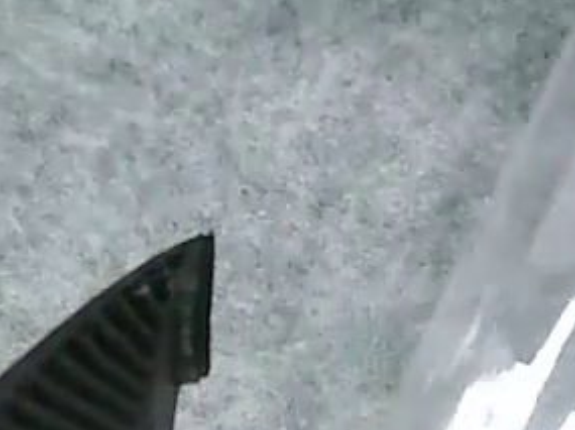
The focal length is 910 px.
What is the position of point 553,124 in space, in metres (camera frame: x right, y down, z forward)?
(0.046, -0.015, 0.154)

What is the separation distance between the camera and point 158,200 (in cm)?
18.0

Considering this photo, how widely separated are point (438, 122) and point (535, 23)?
0.02 m

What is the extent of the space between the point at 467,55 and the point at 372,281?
46 mm

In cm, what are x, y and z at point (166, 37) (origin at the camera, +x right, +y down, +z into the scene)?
(-2.3, -3.4, 17.1)

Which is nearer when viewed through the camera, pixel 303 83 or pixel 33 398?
pixel 33 398

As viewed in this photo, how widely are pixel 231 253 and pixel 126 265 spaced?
0.075ft

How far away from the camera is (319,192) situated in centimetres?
17.0

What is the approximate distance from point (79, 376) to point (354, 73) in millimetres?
79

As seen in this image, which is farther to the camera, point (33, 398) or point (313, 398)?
point (313, 398)

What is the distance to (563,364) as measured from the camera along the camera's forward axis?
0.17 m

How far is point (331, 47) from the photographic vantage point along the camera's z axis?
16.2cm

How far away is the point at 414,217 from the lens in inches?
6.53

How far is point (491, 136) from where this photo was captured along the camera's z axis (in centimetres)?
15.8

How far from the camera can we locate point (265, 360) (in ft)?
0.60

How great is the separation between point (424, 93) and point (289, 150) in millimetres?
28

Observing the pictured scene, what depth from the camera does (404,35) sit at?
15.7 centimetres

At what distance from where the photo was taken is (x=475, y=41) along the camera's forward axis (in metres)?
0.15

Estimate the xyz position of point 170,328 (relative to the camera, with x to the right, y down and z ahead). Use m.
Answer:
(-0.015, 0.014, 0.117)

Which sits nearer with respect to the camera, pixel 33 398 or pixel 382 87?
pixel 33 398

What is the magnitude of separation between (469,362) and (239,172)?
5.5 cm
